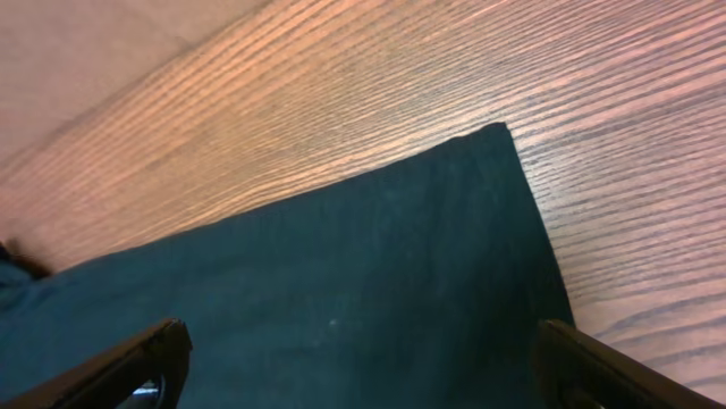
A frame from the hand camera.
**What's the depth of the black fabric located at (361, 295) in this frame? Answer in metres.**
About 0.217 m.

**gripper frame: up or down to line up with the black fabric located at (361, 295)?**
Down.

